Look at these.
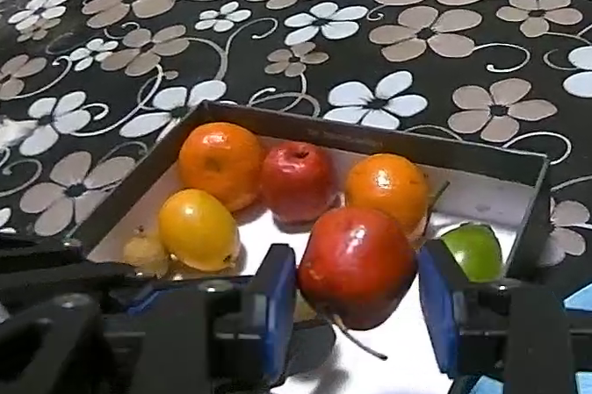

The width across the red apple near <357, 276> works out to 2.6 centimeters.
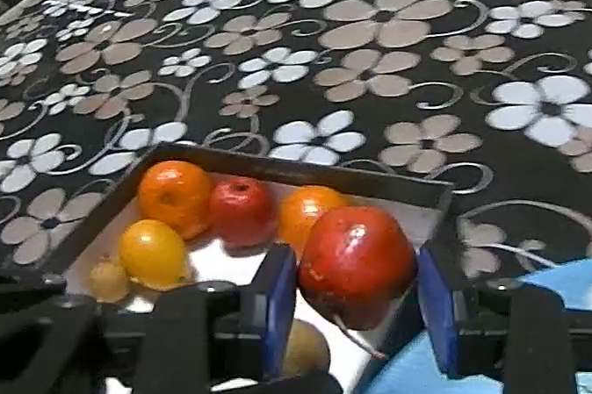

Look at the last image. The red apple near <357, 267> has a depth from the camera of 13.7 centimeters.
